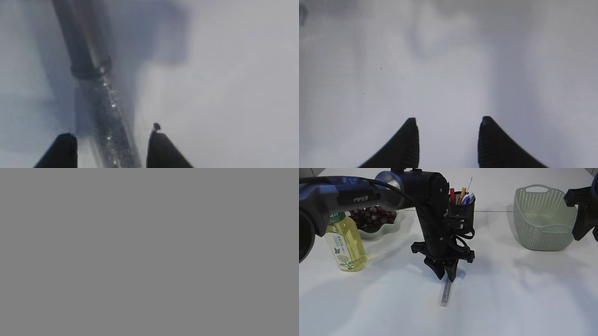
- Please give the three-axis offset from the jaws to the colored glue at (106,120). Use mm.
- 2 mm left, 8 mm up and 11 mm forward, relative to the hand.
